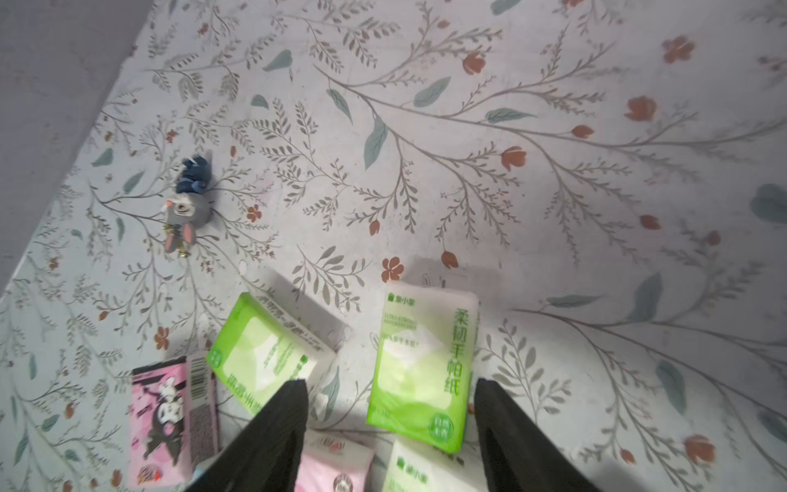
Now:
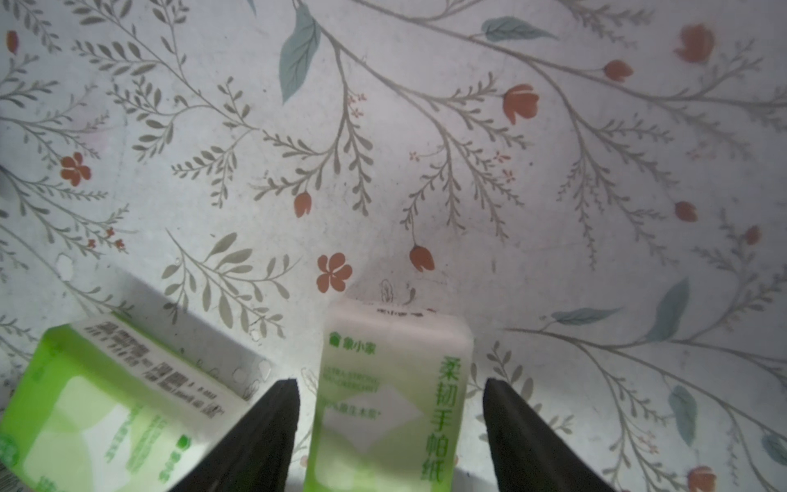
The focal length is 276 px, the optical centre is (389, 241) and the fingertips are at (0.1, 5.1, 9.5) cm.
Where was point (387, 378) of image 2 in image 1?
[422, 321]
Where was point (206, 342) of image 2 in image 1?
[313, 314]
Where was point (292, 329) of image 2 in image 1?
[365, 306]
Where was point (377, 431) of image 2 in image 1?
[416, 355]
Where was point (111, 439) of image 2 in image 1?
[267, 354]
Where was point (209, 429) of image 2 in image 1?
[316, 356]
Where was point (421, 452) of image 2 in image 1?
[444, 371]
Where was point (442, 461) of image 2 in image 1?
[458, 380]
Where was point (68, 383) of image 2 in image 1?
[249, 321]
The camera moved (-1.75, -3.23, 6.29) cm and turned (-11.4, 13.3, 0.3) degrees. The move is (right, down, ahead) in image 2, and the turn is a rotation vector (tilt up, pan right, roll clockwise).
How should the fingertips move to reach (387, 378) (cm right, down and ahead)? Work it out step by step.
In image 1: (422, 321)
Lens distortion: small
With the camera's turn undone = (422, 321) rotated by (11.4, -13.3, -0.3) degrees = (358, 264)
Shift in y = 264 - 378 = -114 px
Pixels from centre = 264 - 241 = 23 px
Depth = (focal length * move down - pixels from centre * move ahead) / shift = (276 * (-3.23) - 23 * 6.29) / (-114) = (-891.48 - 144.67) / (-114) = -1036.15 / (-114) = 9.1 cm
Right of the camera ≈ -0.1 cm
Down from the camera ≈ 4.2 cm
Offset = (right, down, depth) - fingertips = (-0.1, 4.2, 9.1) - (0.1, 5.1, 9.5) = (-0.2, -0.9, -0.4) cm
Would closing now pinch that exact spot? yes
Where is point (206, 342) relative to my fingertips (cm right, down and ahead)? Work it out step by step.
In image 1: (313, 314)
Lens distortion: small
With the camera's turn undone = (313, 314) rotated by (11.4, -13.3, -0.3) degrees = (242, 262)
Shift in y = 262 - 342 = -80 px
Pixels from centre = 262 - 241 = 21 px
Depth = (focal length * move down - pixels from centre * move ahead) / shift = (276 * (-3.23) - 21 * 6.29) / (-80) = (-891.48 - 132.09) / (-80) = -1023.57 / (-80) = 12.8 cm
Right of the camera ≈ -8.5 cm
Down from the camera ≈ 4.4 cm
Offset = (right, down, depth) - fingertips = (-8.5, 4.4, 12.8) - (0.1, 5.1, 9.5) = (-8.6, -0.7, 3.3) cm
Would closing now pinch that exact spot? no
